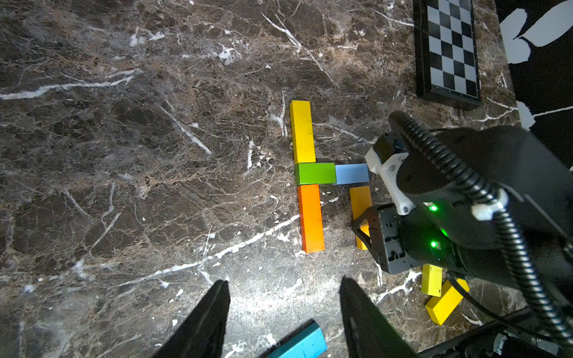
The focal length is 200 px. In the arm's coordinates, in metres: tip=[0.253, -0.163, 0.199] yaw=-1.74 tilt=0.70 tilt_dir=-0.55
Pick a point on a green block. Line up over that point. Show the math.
Green block: pixel (314, 174)
Spot straight below the gripper: (239, 239)
Error right in the image ≈ 0.104 m
Error up in the image ≈ 0.085 m
Image right, in the arm's axes = (cos(yaw), sin(yaw)) = (cos(-1.74), sin(-1.74)) = (-0.168, -0.986)
Image up, in the arm's axes = (-sin(yaw), cos(yaw)) = (0.986, -0.168)
Move = error right · image right + error up · image up = 0.104 · (-0.168, -0.986) + 0.085 · (0.986, -0.168) = (0.066, -0.117) m
Target = tip + move = (0.253, -0.163) + (0.066, -0.117) = (0.319, -0.280) m
Length of the move = √(0.066² + (-0.117)²) = 0.134 m
Already lined up (within 0.02 m)? 0.134 ≥ 0.02, so no
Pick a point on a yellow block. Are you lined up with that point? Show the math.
Yellow block: pixel (302, 132)
Spot straight below the gripper: (239, 239)
Error right in the image ≈ 0.085 m
Error up in the image ≈ 0.143 m
Image right, in the arm's axes = (cos(yaw), sin(yaw)) = (cos(-1.74), sin(-1.74)) = (-0.168, -0.986)
Image up, in the arm's axes = (-sin(yaw), cos(yaw)) = (0.986, -0.168)
Move = error right · image right + error up · image up = 0.085 · (-0.168, -0.986) + 0.143 · (0.986, -0.168) = (0.127, -0.108) m
Target = tip + move = (0.253, -0.163) + (0.127, -0.108) = (0.380, -0.271) m
Length of the move = √(0.127² + (-0.108)²) = 0.167 m
Lined up (within 0.02 m)? 0.167 ≥ 0.02, so no
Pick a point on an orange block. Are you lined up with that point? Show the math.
Orange block: pixel (311, 218)
Spot straight below the gripper: (239, 239)
Error right in the image ≈ 0.098 m
Error up in the image ≈ 0.024 m
Image right, in the arm's axes = (cos(yaw), sin(yaw)) = (cos(-1.74), sin(-1.74)) = (-0.168, -0.986)
Image up, in the arm's axes = (-sin(yaw), cos(yaw)) = (0.986, -0.168)
Move = error right · image right + error up · image up = 0.098 · (-0.168, -0.986) + 0.024 · (0.986, -0.168) = (0.007, -0.101) m
Target = tip + move = (0.253, -0.163) + (0.007, -0.101) = (0.260, -0.264) m
Length of the move = √(0.007² + (-0.101)²) = 0.101 m
Lined up (within 0.02 m)? 0.101 ≥ 0.02, so no
